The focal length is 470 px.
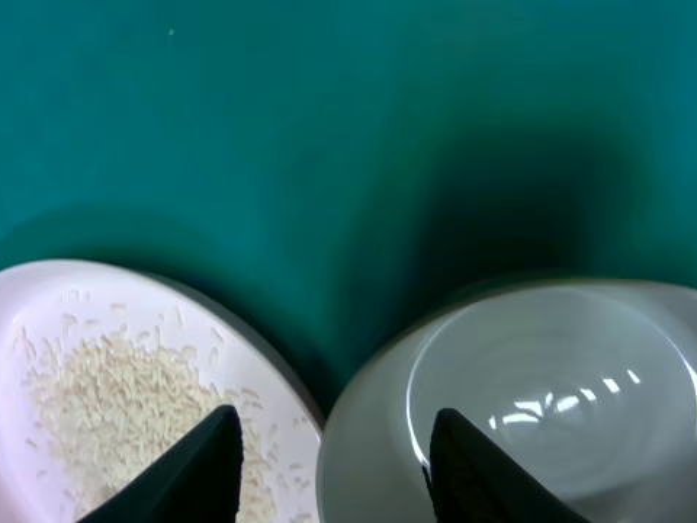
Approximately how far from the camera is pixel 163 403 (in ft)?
0.564

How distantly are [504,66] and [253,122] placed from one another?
0.076m

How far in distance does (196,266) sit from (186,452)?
4.08 inches

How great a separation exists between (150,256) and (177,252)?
0.012 metres

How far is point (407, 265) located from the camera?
14.9cm

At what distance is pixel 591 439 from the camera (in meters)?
0.136

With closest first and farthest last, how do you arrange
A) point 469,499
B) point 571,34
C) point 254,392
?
point 469,499 < point 571,34 < point 254,392

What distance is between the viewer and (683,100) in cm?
12.3

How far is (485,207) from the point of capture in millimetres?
140

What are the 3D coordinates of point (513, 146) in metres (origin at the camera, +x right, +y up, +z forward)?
(0.046, 0.033, 0.134)

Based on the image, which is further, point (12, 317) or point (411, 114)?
point (12, 317)

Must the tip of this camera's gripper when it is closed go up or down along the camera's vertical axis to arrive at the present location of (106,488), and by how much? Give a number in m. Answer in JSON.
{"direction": "down", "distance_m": 0.060}

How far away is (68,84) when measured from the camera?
0.530 feet

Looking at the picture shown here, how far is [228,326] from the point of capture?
146 millimetres

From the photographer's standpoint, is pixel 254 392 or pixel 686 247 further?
pixel 254 392

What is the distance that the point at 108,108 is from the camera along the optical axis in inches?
6.31

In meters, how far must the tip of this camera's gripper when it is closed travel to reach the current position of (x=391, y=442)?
0.054

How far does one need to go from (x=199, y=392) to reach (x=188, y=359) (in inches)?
0.53

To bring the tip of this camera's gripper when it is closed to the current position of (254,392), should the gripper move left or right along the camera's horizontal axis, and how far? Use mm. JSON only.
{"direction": "left", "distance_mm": 29}

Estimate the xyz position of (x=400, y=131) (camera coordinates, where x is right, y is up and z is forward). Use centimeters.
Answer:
(1.5, 3.9, 14.0)

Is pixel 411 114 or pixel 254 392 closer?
pixel 411 114

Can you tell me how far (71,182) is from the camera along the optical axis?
17.1 cm

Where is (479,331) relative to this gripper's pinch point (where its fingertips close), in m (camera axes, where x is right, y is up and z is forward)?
(0.040, 0.015, 0.039)

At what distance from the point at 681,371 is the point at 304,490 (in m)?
0.122

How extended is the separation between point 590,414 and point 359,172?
97mm

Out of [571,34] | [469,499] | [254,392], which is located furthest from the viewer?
[254,392]

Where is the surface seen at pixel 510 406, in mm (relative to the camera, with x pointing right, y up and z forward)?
(47, -42, 139)
